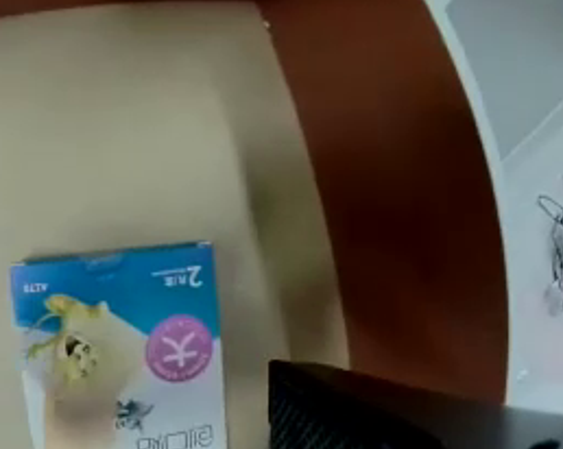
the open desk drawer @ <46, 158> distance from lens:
13 centimetres
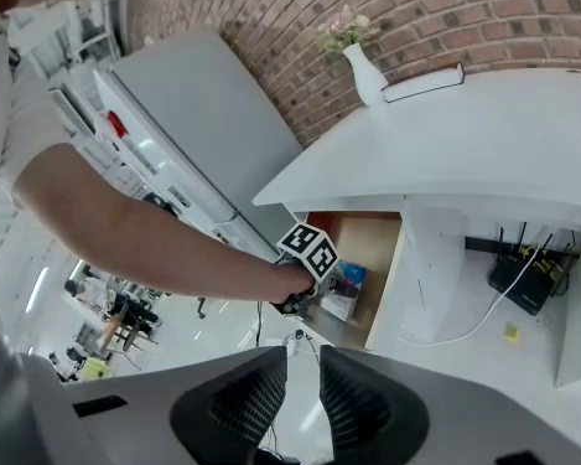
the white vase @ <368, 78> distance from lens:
50 centimetres
